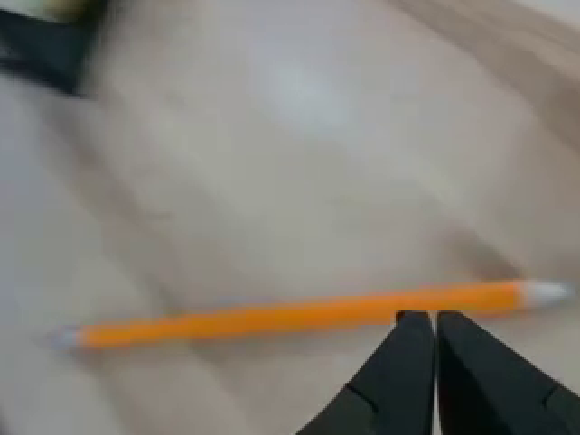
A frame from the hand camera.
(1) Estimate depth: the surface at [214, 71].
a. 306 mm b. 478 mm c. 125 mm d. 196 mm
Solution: d
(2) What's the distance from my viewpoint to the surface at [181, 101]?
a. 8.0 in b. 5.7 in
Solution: a
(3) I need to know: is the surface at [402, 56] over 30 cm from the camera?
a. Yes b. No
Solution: b
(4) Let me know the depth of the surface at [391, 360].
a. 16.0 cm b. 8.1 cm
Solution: b
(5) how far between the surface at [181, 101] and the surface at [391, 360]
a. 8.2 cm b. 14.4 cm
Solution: b
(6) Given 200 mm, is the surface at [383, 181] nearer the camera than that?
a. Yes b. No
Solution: a
